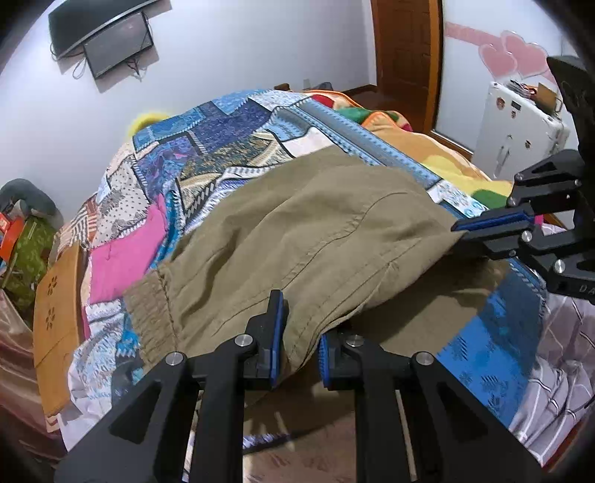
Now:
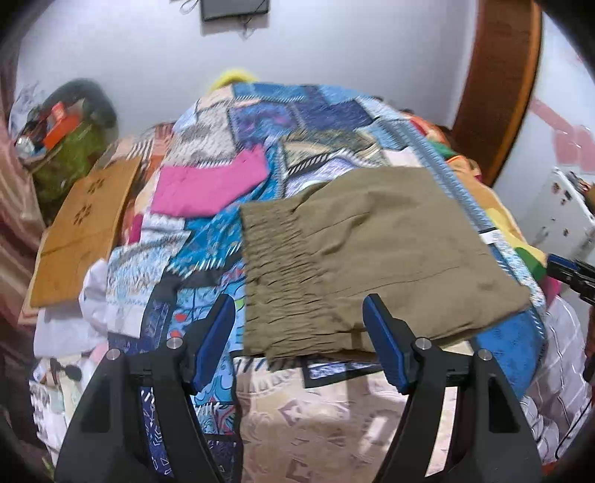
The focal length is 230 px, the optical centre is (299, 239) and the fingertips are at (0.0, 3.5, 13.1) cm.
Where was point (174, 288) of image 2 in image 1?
[127, 372]
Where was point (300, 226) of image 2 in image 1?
[168, 293]
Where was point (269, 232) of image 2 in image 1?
[147, 308]
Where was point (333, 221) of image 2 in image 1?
[193, 273]
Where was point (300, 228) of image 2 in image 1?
[168, 295]
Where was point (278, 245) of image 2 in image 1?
[154, 319]
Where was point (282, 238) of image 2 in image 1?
[156, 310]
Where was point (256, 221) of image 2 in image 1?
[137, 300]
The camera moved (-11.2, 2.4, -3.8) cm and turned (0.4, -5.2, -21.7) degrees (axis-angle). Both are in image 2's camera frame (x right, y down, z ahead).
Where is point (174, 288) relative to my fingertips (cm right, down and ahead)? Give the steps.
Same point in image 1: (127, 372)
Lens distortion: too large to triangulate
Depth by eye ≈ 28.7 cm
Right of the camera ≈ -17.8 cm
Down from the camera ≈ 7.0 cm
Offset = (right, down, depth) − fingertips = (-17.8, 7.0, 28.7) − (0.0, 3.5, 13.1) = (-17.8, 3.5, 15.6) cm
Would the fingertips close on that exact spot? no
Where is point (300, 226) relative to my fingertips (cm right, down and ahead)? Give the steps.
Same point in image 1: (168, 293)
Lens distortion: too large to triangulate
Depth by eye ≈ 22.7 cm
Right of the camera = (x − centre x) × depth ÷ focal length = (300 − 299) × 22.7 ÷ 230 = 0.1 cm
Down from the camera = (y − centre y) × depth ÷ focal length = (226 − 239) × 22.7 ÷ 230 = -1.3 cm
Offset = (right, down, depth) − fingertips = (0.1, -1.3, 22.7) − (0.0, 3.5, 13.1) = (0.1, -4.8, 9.6) cm
Would the fingertips close on that exact spot? no
